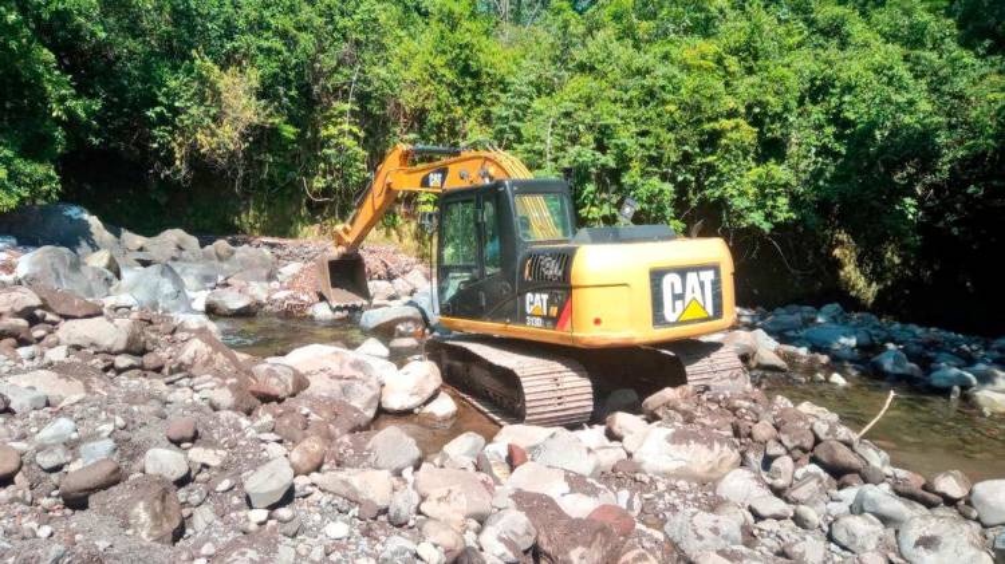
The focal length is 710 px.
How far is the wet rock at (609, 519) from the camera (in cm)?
408.6
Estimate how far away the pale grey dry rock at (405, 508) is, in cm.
394.9
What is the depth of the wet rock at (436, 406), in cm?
645.7
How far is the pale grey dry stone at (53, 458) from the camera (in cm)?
386.5
